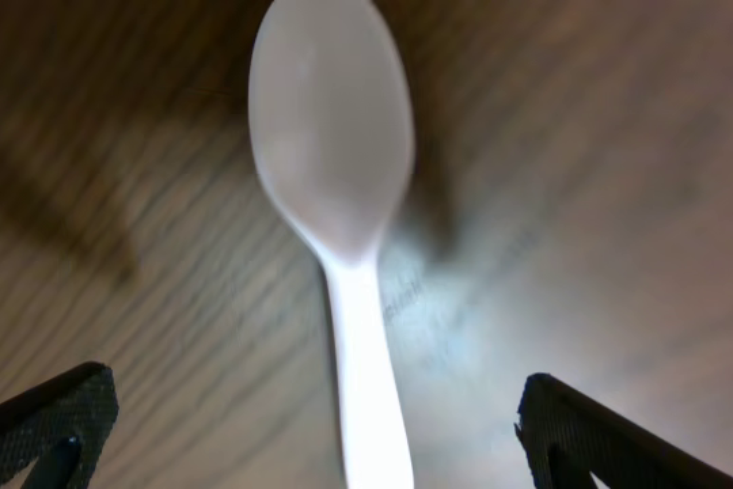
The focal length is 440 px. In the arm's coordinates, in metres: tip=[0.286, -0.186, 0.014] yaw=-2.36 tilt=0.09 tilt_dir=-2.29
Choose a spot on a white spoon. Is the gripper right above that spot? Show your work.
White spoon: pixel (331, 124)
Where the gripper would land: (304, 326)
Offset right in the picture ≈ 0.005 m
Offset up in the picture ≈ 0.055 m
Picture right, in the arm's axes = (cos(yaw), sin(yaw)) = (cos(-2.36), sin(-2.36)) = (-0.710, -0.704)
Picture up, in the arm's axes = (-sin(yaw), cos(yaw)) = (0.704, -0.710)
Move = offset right × picture right + offset up × picture up = 0.005 × (-0.710, -0.704) + 0.055 × (0.704, -0.710) = (0.035, -0.043) m
Target = tip + move = (0.286, -0.186) + (0.035, -0.043) = (0.321, -0.229) m
Distance to move = √(0.035² + (-0.043)²) = 0.055 m
Lined up (within 0.02 m)? 0.055 ≥ 0.02, so no
